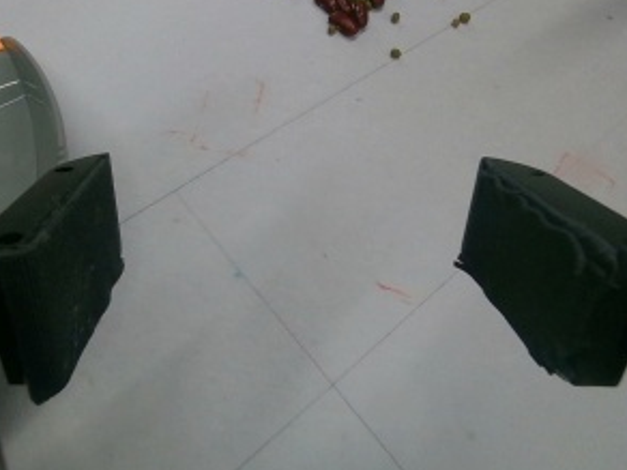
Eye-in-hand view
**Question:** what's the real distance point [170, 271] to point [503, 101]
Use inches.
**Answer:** 6.8 in

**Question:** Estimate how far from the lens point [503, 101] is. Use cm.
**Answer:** 22.9 cm

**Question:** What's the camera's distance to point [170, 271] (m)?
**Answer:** 0.163 m

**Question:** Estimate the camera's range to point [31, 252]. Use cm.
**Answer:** 6.6 cm

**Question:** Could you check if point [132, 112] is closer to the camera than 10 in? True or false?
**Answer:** True

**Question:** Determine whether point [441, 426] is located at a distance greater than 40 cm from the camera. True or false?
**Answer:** False

